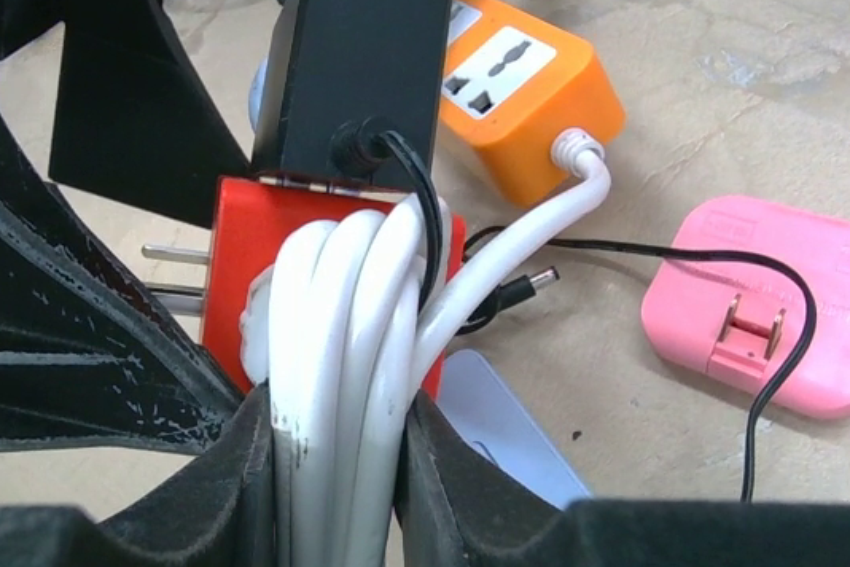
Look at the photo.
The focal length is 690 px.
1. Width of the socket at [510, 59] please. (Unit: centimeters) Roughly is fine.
3 centimeters
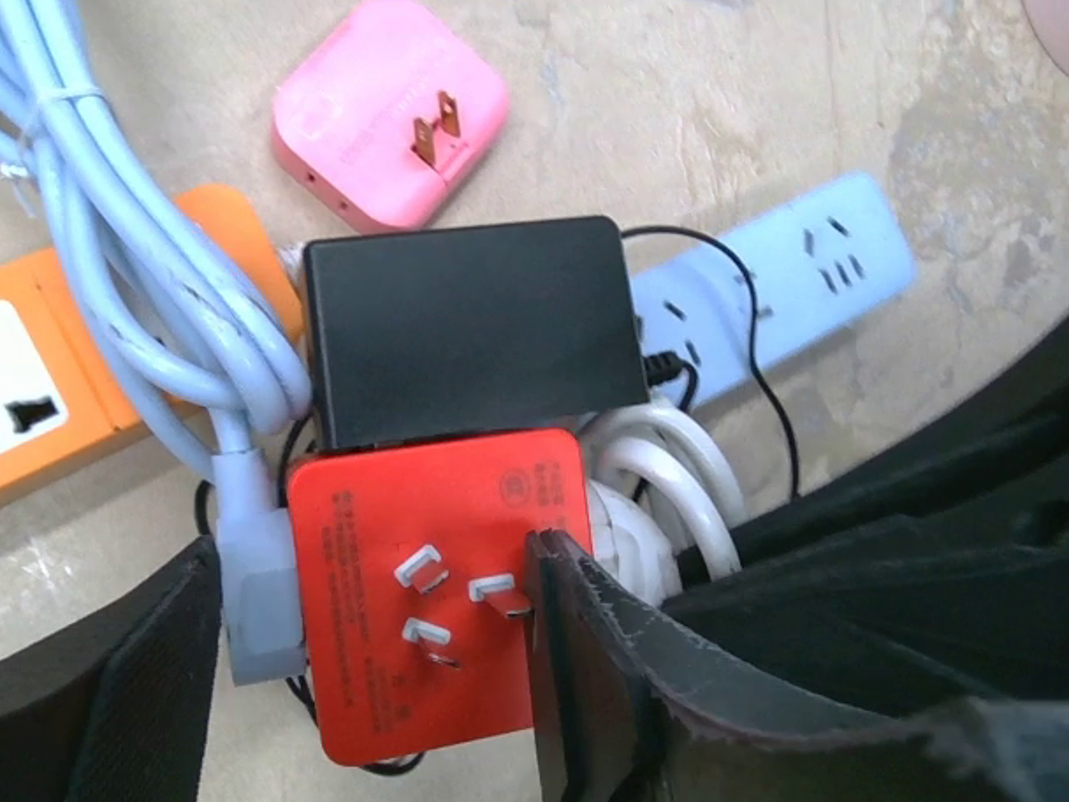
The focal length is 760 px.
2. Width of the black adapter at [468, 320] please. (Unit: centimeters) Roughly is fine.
4 centimeters
